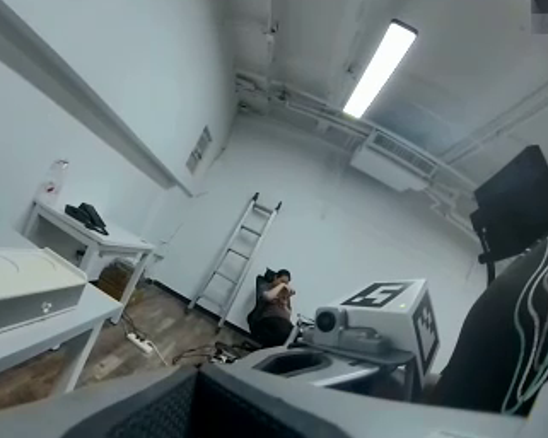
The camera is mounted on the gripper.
Operator: Is the spot at <282, 212> in front of the spot at <169, 331>, as seen from the camera?
Robot: No.
Operator: So how far away from us is the spot at <70, 29> in this picture? Roughly is fine.
Robot: Approx. 0.8 meters.
Operator: Verify: the spot at <338, 237> has smaller depth from the camera than the spot at <251, 87>.
Robot: No.
Operator: Range to the spot at <19, 126>? Roughly is fine.
Robot: Approx. 0.8 meters.
Operator: What is the depth value of the spot at <396, 96>? Roughly is fine.
Robot: Approx. 2.6 meters.
